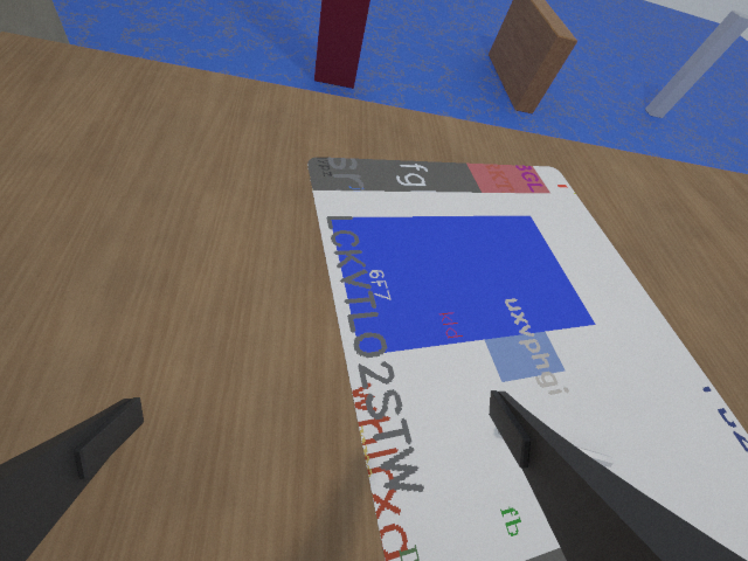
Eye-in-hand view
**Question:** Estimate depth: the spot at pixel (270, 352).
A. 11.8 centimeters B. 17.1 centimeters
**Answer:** B. 17.1 centimeters

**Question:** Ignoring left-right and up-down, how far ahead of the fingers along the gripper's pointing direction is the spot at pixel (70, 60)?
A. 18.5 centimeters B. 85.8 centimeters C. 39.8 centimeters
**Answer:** A. 18.5 centimeters

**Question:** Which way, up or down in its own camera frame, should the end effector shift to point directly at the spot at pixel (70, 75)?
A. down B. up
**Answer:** B. up

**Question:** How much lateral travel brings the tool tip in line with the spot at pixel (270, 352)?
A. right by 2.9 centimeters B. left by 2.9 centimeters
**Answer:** B. left by 2.9 centimeters

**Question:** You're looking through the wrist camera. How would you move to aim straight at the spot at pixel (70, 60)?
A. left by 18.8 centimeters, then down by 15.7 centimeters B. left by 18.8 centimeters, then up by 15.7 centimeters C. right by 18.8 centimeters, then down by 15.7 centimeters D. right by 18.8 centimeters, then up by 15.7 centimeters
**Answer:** B. left by 18.8 centimeters, then up by 15.7 centimeters

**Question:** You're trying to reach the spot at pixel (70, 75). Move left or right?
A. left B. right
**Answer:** A. left

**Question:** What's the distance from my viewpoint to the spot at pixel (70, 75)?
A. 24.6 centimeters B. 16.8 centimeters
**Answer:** A. 24.6 centimeters

